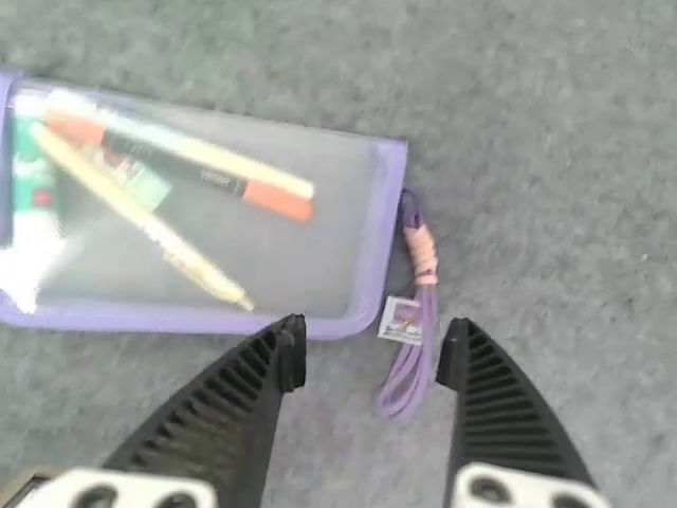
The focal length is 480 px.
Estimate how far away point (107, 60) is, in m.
0.270
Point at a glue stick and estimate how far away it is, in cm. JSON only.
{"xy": [26, 202], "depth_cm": 25.7}
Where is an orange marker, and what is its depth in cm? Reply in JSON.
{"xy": [181, 159], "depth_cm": 28.0}
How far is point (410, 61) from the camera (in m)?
0.326
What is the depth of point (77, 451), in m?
0.261
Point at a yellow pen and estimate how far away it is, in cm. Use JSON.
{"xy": [139, 217], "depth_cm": 27.3}
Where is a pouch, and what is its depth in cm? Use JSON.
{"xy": [390, 202], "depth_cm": 31.4}
